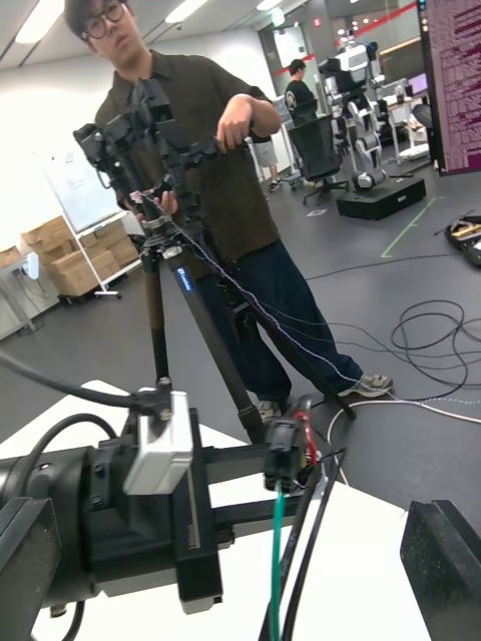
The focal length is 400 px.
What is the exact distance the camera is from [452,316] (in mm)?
1998

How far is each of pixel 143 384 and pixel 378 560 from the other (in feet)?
7.465

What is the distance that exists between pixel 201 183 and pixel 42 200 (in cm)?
409.5

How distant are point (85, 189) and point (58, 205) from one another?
34.0cm

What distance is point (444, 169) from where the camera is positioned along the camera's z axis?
1.466m

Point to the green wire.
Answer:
[276,562]

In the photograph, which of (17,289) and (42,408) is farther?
(17,289)

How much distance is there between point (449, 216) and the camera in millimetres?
3125

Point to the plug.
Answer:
(287, 453)

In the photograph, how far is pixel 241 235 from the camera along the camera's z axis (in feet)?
4.205

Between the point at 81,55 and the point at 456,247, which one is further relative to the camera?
the point at 81,55

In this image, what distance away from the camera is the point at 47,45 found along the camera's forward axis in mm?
4487

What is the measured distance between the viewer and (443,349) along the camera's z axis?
1814 mm

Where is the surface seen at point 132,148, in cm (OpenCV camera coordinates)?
(-22.1, -37.5, 84.9)

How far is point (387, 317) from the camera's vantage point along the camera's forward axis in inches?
87.21

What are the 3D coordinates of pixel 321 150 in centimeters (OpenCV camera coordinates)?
(96.8, -192.2, 440.4)

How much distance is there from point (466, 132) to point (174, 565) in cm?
159.9

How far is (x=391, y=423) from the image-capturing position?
155.0 centimetres

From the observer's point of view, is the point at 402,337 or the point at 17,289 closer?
the point at 402,337
